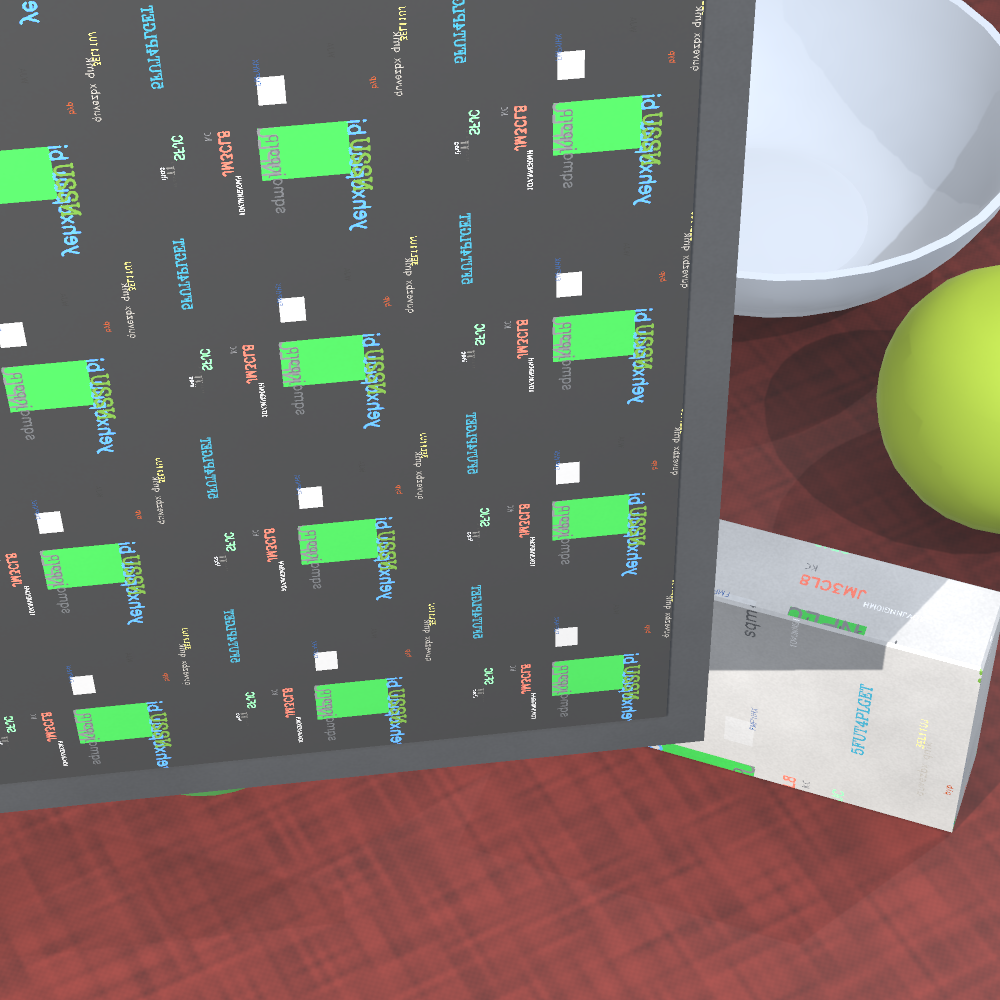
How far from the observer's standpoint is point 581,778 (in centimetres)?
73.7

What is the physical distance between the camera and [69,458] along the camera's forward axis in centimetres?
51.7

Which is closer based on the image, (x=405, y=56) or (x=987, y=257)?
(x=405, y=56)

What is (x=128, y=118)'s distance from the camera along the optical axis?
45.9 cm

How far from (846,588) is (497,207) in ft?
0.774

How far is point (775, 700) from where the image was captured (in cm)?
70.8

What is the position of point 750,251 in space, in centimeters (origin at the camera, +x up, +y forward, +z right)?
(8.0, 87.1, 8.0)

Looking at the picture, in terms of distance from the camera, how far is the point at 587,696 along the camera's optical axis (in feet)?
1.938

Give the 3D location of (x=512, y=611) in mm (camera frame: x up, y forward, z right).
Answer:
(-23, 567, 3)

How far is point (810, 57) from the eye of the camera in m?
0.909

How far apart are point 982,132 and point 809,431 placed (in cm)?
12.3

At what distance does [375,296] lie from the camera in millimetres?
496

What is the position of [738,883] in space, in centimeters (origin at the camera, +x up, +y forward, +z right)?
(-10.1, 71.3, 6.3)

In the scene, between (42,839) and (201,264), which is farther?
(42,839)

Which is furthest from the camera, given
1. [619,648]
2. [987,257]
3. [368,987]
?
[987,257]

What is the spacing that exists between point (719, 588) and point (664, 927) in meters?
0.091

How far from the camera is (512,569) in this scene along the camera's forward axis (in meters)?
0.557

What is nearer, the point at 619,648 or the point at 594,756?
the point at 619,648

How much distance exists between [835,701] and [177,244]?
27.9cm

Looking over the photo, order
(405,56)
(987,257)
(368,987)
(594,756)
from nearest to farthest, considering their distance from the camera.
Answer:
(405,56)
(368,987)
(594,756)
(987,257)

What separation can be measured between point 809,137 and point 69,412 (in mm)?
451

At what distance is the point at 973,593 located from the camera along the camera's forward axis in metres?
0.687

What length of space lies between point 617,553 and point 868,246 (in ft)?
1.120
